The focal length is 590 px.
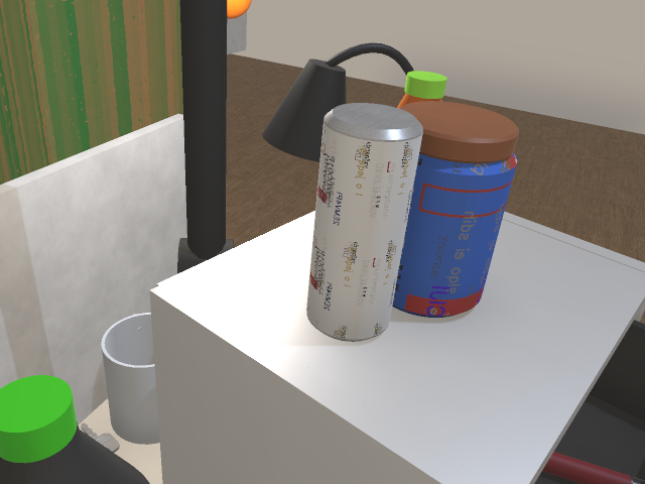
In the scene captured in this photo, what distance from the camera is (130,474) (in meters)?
0.270

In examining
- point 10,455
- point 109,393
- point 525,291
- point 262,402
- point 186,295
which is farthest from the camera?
point 109,393

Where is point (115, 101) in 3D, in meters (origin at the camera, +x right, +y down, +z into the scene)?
(-0.750, -0.509, 2.138)

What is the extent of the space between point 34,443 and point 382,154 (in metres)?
0.196

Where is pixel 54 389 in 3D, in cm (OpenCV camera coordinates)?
(-10.5, 5.8, 23.1)

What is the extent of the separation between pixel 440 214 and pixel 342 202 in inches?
2.65

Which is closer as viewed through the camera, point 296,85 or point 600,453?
point 600,453

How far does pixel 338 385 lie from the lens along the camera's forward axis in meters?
0.324

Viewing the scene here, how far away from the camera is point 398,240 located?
33.1 centimetres

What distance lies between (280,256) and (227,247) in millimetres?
200

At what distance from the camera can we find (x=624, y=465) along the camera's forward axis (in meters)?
0.445

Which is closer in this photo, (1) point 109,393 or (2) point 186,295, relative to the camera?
(2) point 186,295

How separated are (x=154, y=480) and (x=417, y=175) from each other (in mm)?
405

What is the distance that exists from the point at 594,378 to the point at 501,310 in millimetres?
75

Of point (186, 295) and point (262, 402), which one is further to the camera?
point (186, 295)

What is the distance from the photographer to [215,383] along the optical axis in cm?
37.3

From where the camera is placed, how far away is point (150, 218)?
0.958m

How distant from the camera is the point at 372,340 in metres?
0.361

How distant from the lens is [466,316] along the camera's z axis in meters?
0.392

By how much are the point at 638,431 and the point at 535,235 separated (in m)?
0.177

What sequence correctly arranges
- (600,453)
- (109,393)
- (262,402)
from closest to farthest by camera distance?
(262,402) < (600,453) < (109,393)

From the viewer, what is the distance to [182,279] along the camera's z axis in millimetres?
401

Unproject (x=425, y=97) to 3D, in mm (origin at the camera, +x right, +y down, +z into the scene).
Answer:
(76, -107, 436)
